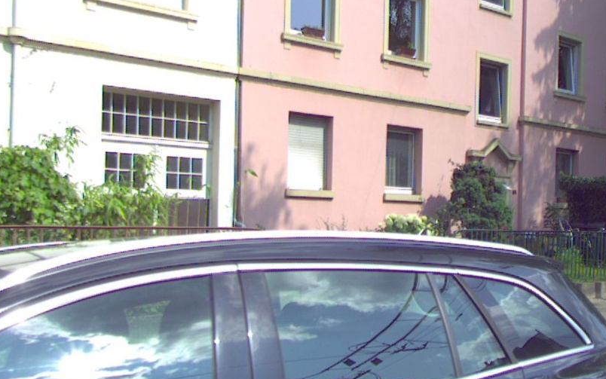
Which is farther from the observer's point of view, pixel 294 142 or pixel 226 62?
pixel 294 142

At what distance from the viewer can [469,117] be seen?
19638 mm

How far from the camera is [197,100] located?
49.5ft

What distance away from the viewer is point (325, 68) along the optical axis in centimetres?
1668

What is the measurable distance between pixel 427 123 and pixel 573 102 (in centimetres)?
643

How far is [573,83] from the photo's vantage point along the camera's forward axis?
22861 mm

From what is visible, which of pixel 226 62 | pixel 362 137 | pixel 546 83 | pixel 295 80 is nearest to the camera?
pixel 226 62

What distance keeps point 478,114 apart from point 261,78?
7.00m

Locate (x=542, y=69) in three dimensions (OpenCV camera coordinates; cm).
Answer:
(691, -333, 2136)

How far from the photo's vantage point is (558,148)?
22166 millimetres

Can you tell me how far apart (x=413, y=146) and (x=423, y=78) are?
1.61 metres

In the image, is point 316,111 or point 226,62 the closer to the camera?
point 226,62

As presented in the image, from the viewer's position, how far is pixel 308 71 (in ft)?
53.8

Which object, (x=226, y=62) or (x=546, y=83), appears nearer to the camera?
(x=226, y=62)

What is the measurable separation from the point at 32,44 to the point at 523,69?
13.5 meters

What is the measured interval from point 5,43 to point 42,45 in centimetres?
58

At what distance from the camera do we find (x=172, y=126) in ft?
55.2

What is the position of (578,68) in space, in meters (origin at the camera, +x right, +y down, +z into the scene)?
(8.50, -3.58, 22.74)

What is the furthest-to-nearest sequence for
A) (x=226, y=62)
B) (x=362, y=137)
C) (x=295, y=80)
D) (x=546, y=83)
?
1. (x=546, y=83)
2. (x=362, y=137)
3. (x=295, y=80)
4. (x=226, y=62)

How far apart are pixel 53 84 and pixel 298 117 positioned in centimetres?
533

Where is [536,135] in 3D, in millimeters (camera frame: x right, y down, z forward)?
(6702, -1486, 21163)

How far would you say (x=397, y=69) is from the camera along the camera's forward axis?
18.0 m

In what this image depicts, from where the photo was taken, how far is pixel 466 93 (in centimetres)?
1937
